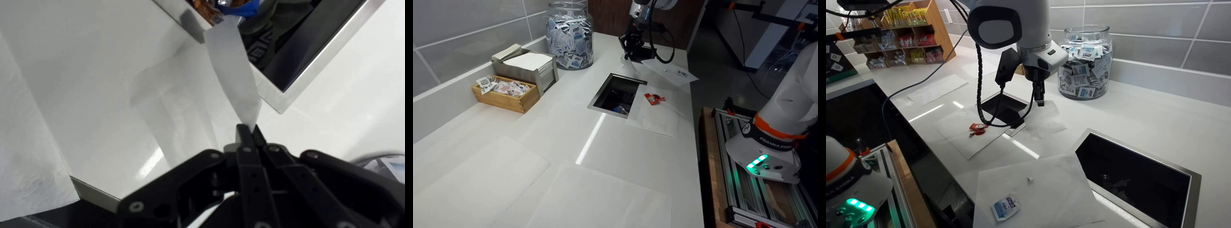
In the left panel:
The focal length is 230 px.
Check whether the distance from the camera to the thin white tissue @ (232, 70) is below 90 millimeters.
No.
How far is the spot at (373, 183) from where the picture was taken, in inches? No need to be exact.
About 4 inches.
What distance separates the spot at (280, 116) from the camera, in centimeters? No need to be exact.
About 26 centimeters.
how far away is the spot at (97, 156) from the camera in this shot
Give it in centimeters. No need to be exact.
About 23 centimeters.
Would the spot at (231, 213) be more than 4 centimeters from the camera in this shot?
Yes.
